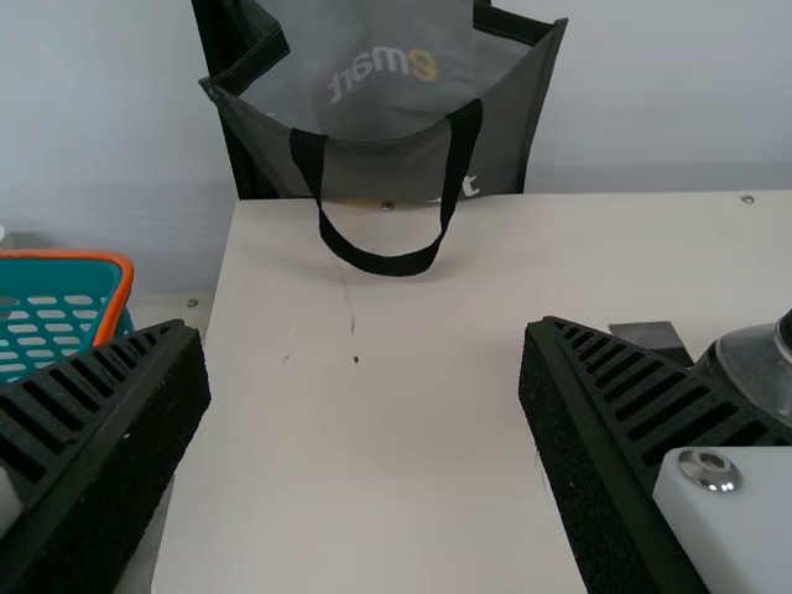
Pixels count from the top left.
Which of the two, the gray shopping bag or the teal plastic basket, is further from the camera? The gray shopping bag
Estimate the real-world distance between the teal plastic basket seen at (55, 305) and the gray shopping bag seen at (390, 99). 443 mm
